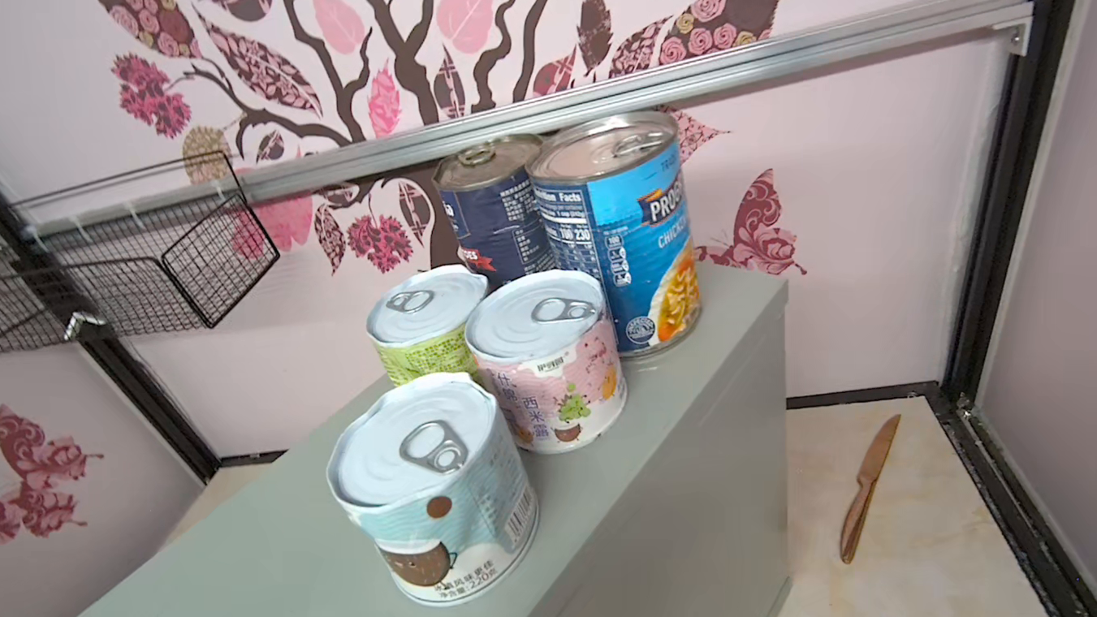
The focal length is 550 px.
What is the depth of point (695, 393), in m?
0.30
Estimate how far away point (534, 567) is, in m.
0.24
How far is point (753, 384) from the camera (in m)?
0.35
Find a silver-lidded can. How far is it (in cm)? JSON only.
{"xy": [429, 483], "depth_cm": 20.9}
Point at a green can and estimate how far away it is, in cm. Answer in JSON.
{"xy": [419, 314], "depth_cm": 31.8}
